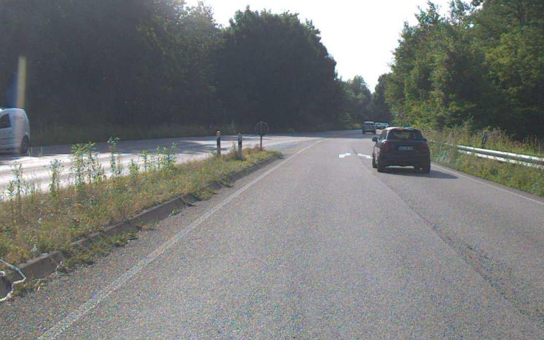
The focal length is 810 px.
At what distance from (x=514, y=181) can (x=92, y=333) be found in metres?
16.8

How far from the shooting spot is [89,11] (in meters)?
57.7

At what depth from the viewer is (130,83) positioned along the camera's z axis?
69891 mm

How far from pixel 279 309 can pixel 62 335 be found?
1.82 meters

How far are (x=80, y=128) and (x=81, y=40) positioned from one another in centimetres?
587

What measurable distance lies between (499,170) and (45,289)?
18.1 meters

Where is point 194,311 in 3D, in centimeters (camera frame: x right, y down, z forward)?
(-64, 111, 685)

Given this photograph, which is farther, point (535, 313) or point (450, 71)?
point (450, 71)

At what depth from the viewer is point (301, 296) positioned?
7443 mm

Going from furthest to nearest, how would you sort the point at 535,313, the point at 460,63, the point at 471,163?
the point at 460,63
the point at 471,163
the point at 535,313

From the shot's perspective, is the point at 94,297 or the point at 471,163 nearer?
the point at 94,297

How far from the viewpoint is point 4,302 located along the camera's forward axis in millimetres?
6976

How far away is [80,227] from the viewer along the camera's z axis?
413 inches

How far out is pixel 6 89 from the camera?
57778 mm

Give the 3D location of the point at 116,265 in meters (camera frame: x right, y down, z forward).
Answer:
(-1.66, 0.98, 8.96)

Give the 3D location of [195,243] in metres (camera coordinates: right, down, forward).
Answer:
(-0.97, 0.89, 10.56)

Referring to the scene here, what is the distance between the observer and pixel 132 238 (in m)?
10.8

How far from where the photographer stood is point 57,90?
5707 centimetres

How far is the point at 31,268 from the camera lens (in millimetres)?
7905

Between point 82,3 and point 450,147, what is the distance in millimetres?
34988

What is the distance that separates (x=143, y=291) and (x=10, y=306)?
1.20m

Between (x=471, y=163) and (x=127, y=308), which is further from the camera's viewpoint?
(x=471, y=163)

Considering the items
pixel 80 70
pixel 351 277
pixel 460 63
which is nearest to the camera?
pixel 351 277
